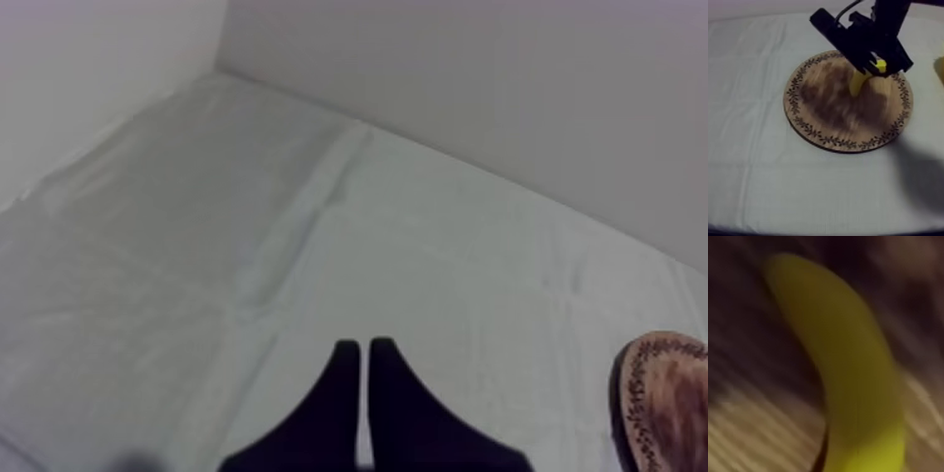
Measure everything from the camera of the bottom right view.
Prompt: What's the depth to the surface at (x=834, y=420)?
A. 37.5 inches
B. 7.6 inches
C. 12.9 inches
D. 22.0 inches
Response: B. 7.6 inches

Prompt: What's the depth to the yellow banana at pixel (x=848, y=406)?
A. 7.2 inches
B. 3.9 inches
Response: A. 7.2 inches

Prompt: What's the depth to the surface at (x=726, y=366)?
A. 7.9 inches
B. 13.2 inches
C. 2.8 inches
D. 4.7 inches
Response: A. 7.9 inches

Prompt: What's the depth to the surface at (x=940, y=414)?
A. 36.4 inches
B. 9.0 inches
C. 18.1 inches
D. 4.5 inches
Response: B. 9.0 inches

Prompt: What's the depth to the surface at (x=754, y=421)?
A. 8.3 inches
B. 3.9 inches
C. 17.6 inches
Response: A. 8.3 inches

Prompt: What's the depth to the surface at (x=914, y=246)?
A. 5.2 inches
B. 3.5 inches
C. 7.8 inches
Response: C. 7.8 inches

